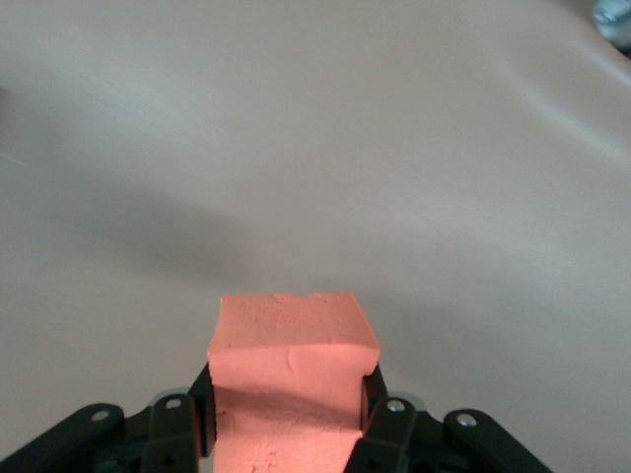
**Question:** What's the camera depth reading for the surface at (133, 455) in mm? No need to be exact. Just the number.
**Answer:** 104

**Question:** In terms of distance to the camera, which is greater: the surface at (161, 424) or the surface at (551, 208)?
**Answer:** surface at (551, 208)

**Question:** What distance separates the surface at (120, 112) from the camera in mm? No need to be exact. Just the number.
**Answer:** 330

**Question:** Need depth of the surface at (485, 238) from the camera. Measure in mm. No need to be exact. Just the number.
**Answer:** 357

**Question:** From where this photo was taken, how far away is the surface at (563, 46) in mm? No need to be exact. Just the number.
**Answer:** 335

